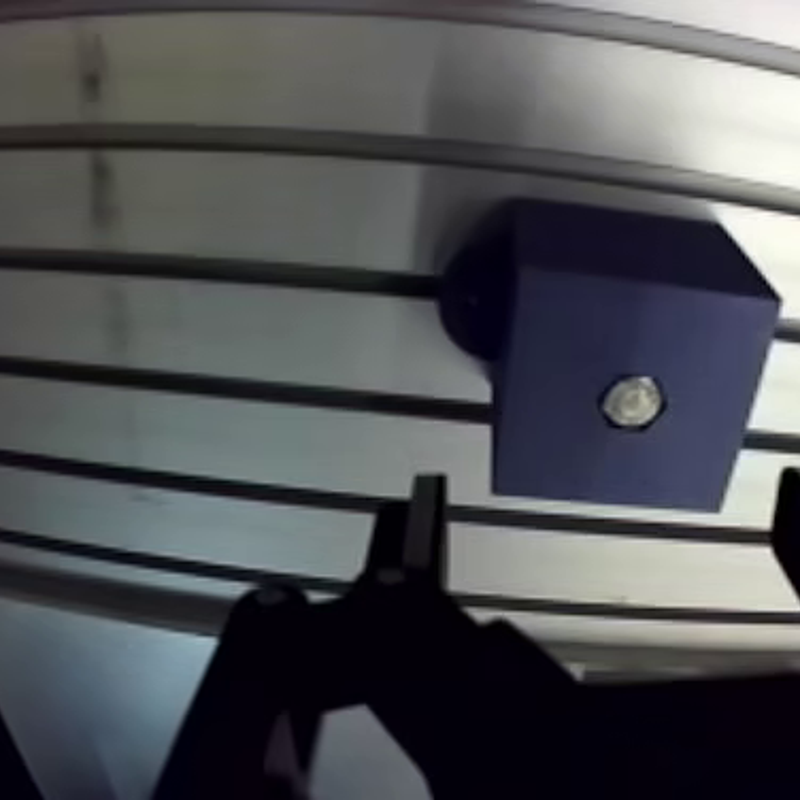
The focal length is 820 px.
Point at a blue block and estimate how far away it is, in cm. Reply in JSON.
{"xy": [607, 320], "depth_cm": 22.0}
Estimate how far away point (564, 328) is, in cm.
22.2
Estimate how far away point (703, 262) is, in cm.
23.5
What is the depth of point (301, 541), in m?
0.355
